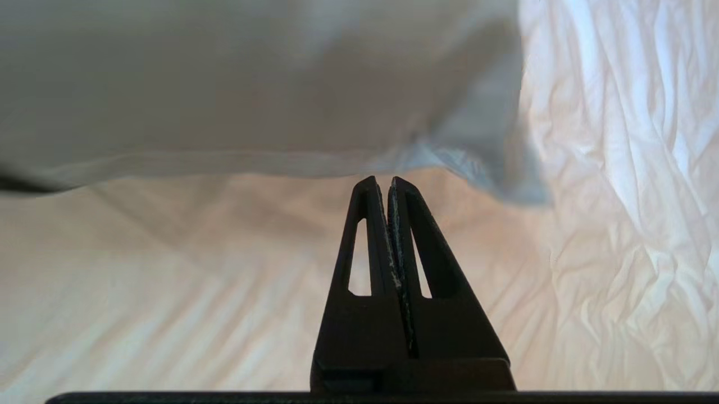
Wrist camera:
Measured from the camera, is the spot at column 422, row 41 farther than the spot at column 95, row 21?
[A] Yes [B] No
[A] Yes
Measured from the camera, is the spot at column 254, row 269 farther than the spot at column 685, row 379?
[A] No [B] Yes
[A] No
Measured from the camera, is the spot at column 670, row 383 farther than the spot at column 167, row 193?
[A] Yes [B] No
[A] Yes
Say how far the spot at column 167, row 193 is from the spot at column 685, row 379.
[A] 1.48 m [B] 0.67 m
[B] 0.67 m
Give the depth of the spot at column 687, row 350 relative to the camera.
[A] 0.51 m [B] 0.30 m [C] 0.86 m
[A] 0.51 m
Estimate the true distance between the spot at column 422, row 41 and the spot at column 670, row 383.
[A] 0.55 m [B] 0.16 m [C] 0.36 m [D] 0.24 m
[A] 0.55 m
